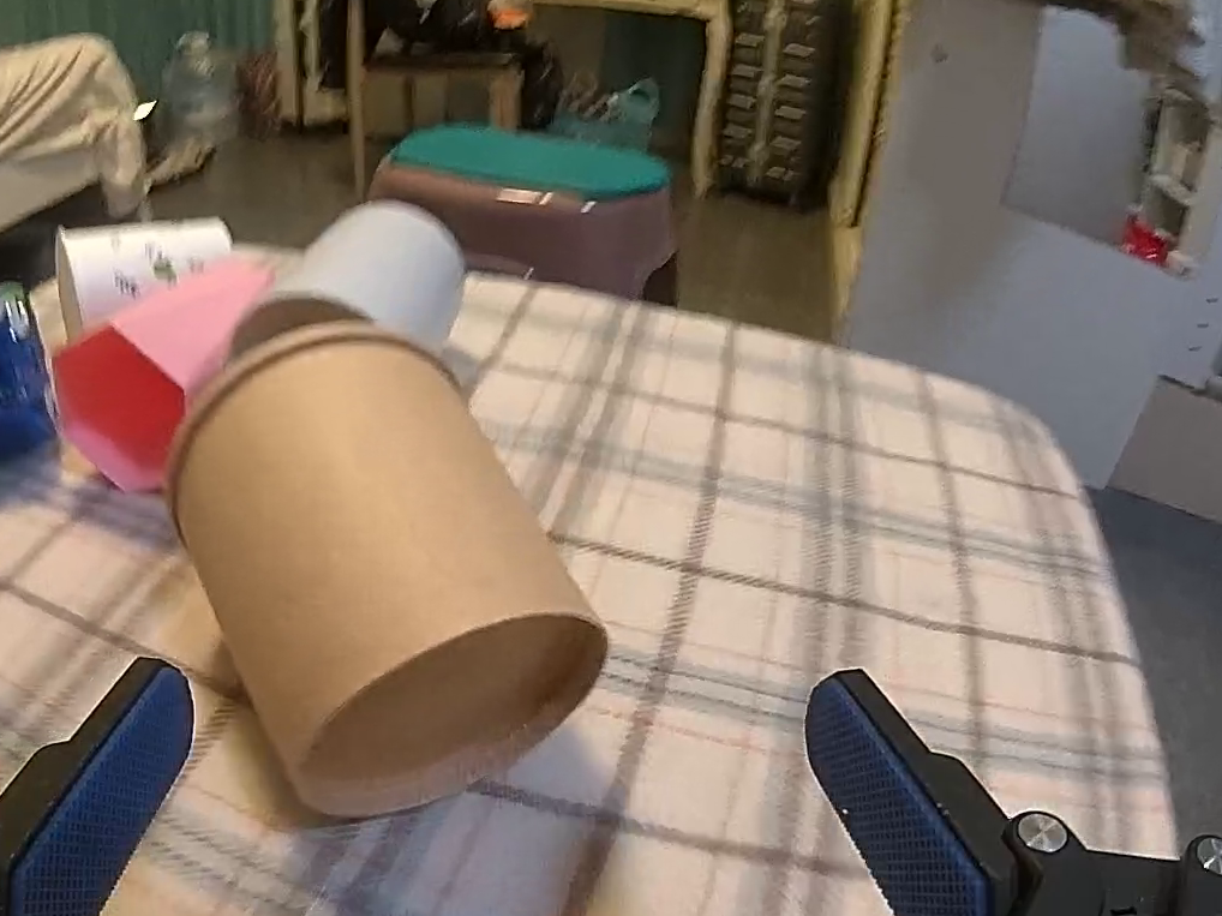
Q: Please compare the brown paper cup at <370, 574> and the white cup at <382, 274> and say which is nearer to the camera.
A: the brown paper cup
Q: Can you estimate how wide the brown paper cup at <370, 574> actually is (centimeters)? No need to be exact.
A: approx. 7 cm
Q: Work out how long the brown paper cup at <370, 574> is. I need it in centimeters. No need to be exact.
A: approx. 11 cm
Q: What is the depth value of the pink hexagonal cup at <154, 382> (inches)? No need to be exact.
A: approx. 9 in
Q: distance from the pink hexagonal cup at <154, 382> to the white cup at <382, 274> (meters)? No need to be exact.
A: approx. 0.09 m
